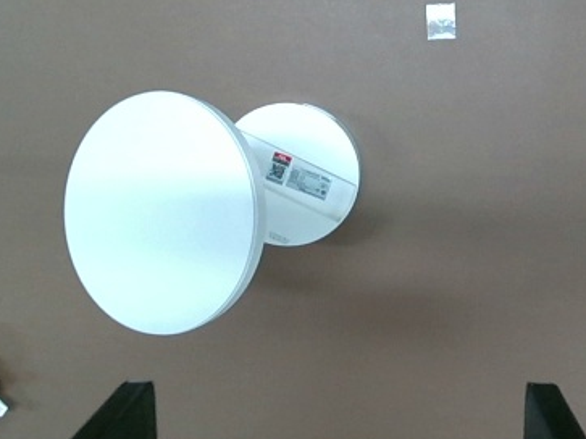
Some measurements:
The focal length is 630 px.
**What is the direct line distance between the spot at pixel column 301, row 354 and the spot at pixel column 449, row 99? (Unit: inches) Number only.**
10.3

**How much farther away does the spot at pixel column 585, row 217 sit than the spot at pixel column 91, row 226? (Unit: inches) Number only.**
7.5

**What is the true 3D distance from the spot at pixel column 63, row 262 to the spot at pixel column 112, row 341? (Unit: inches) Number only.**
3.2

**Which sits in front relative to the camera, the spot at pixel column 112, row 341 or the spot at pixel column 451, row 15?**
spot at pixel column 451, row 15

